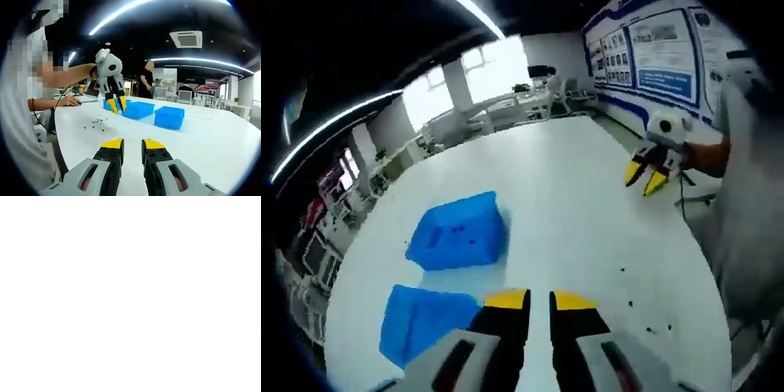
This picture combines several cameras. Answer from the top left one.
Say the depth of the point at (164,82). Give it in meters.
3.928
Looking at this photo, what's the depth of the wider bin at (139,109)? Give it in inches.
14.8
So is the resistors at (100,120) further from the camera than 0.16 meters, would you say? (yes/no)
yes
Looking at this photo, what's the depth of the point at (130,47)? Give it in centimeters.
302.5
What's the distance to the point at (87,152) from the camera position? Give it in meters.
0.137
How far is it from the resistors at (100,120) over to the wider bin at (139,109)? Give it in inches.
6.9
